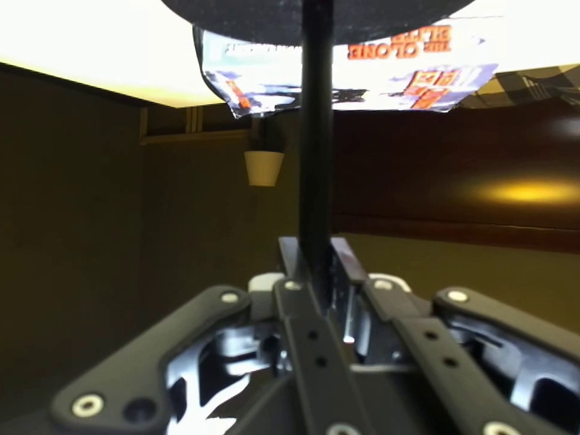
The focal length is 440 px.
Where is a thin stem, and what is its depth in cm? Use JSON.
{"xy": [316, 151], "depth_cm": 15.6}
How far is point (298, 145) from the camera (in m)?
2.451
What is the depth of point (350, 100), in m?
0.341
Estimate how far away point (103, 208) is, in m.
3.075
